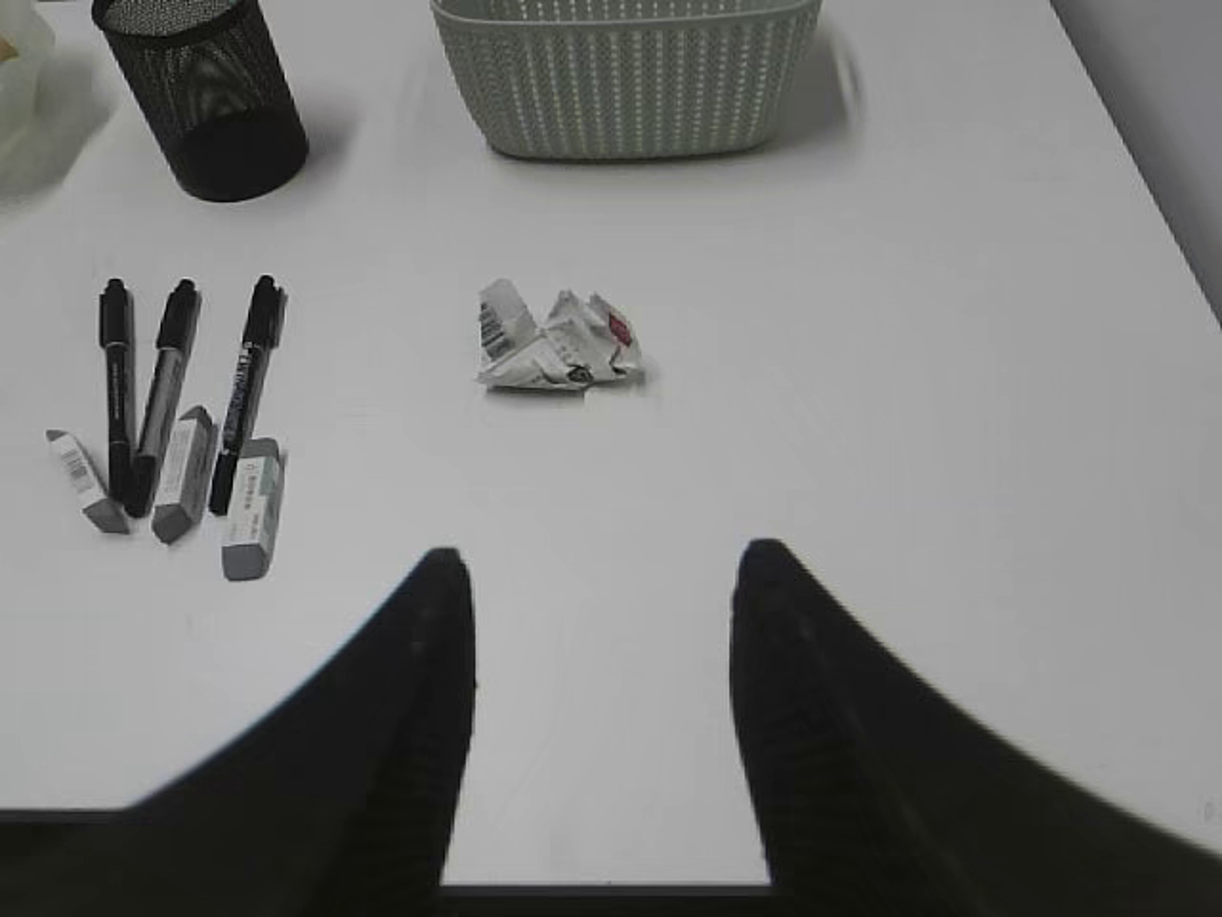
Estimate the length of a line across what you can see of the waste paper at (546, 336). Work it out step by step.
Actual size ~ 7.1 cm
Endpoints: (479, 335), (635, 338)
Size in pixels = sqrt((635 - 479)**2 + (338 - 335)**2) = 156 px
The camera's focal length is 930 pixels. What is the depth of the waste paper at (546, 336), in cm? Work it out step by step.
Depth = focal length * actual size / size in pixels = 930 * 7.1 / 156 = 42.3 cm
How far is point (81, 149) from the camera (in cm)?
54.0
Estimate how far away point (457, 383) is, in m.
0.42
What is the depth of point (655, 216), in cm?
48.2
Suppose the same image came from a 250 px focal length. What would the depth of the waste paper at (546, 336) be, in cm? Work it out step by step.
Depth = focal length * actual size / size in pixels = 250 * 7.1 / 156 = 11.4 cm
